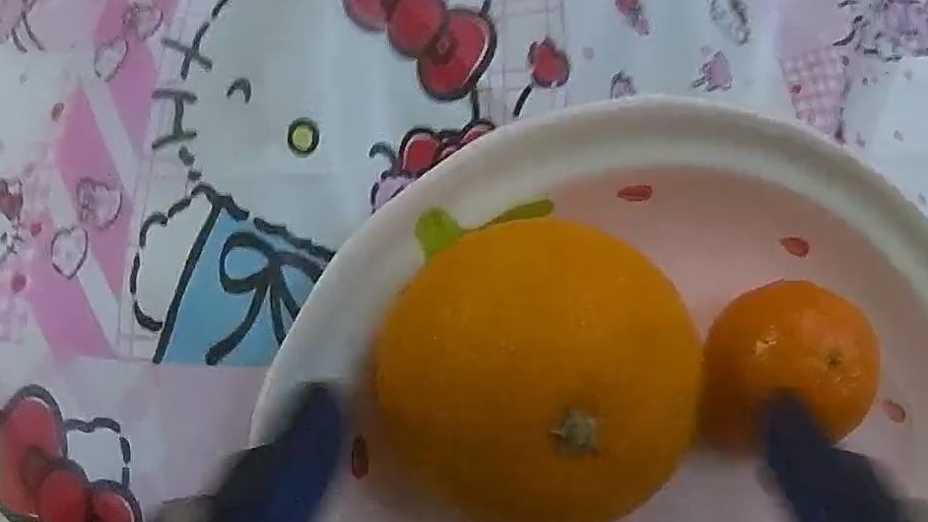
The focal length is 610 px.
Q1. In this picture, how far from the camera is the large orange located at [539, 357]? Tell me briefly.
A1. Its depth is about 9.5 cm.

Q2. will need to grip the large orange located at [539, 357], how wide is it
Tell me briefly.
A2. About 6.0 cm across.

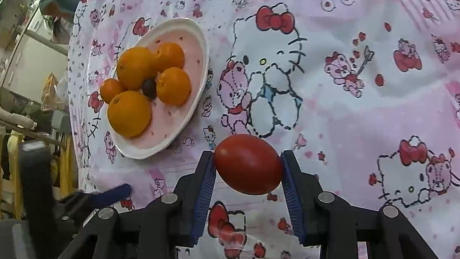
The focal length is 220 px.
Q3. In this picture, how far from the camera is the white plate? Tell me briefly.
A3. Its depth is about 25.4 cm.

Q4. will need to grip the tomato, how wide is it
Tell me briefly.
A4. About 3.8 cm across.

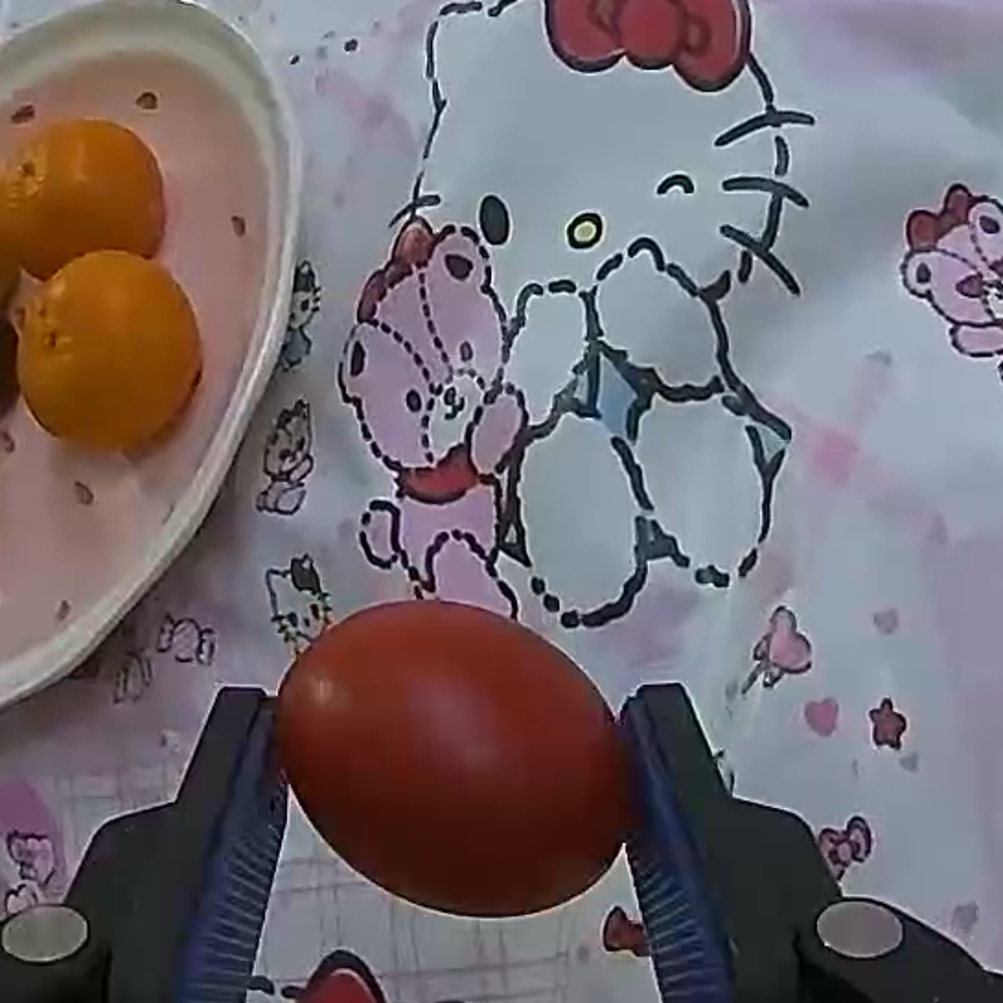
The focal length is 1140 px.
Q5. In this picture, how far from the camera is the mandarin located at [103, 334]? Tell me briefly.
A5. Its depth is about 23.5 cm.

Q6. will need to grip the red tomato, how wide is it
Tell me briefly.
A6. About 3.8 cm across.

